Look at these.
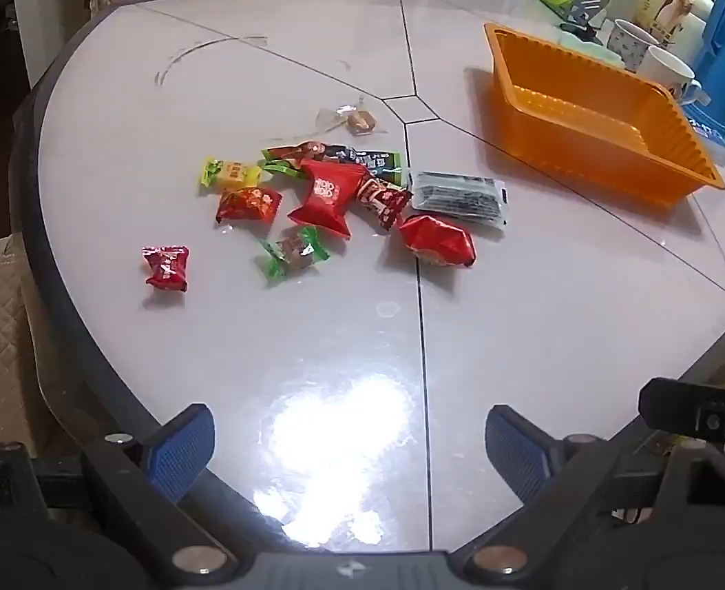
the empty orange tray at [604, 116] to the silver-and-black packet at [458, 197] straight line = 13.8 inches
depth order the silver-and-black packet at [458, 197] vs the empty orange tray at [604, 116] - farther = the empty orange tray
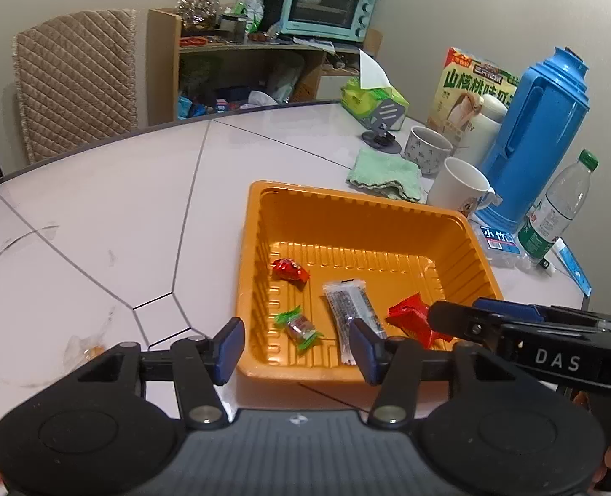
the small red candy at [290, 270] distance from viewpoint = 12.6 inches
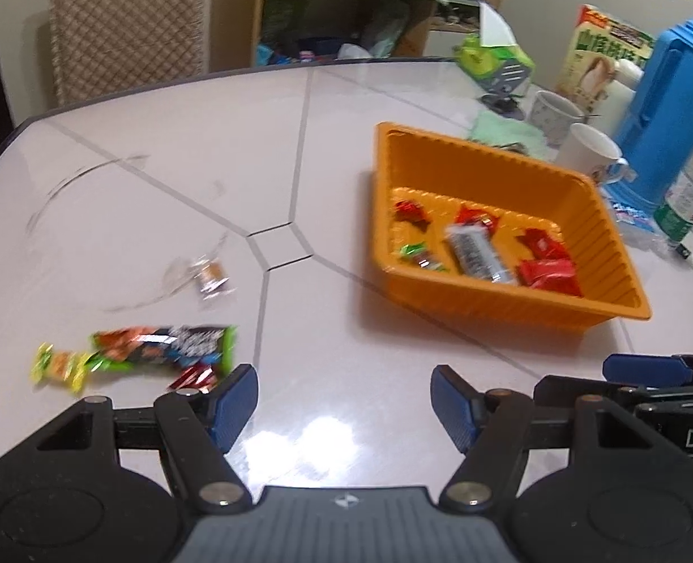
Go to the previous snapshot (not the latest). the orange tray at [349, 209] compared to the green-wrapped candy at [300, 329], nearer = the green-wrapped candy
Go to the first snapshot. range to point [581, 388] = 13.4 inches
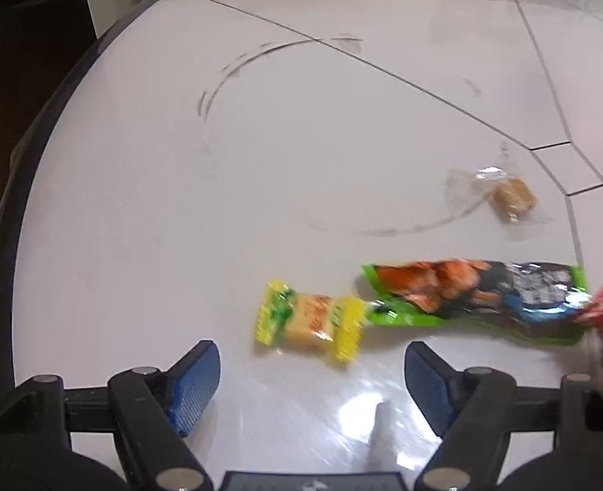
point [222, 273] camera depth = 8.9 inches
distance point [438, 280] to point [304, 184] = 4.0 inches
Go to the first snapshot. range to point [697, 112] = 26.3 inches
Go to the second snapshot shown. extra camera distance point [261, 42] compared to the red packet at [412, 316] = 23.9 inches
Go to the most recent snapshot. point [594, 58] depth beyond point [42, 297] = 6.5 inches
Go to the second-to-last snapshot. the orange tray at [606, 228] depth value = 15.5 inches
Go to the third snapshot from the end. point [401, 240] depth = 15.0 inches
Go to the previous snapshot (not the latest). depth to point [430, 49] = 48.6 inches
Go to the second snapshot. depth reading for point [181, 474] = 1.6 inches
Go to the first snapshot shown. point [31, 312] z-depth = 11.8 inches
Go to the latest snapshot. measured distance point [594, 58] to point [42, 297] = 21.0 inches
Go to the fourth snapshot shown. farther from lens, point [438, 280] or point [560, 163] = point [560, 163]
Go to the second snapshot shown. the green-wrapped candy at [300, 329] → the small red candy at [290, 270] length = 2.6 inches
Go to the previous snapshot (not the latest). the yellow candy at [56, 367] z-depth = 9.8 inches
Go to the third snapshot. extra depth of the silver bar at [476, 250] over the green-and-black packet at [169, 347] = 4.4 inches
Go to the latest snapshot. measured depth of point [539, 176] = 10.7 inches
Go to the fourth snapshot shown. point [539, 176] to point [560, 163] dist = 1.1 inches
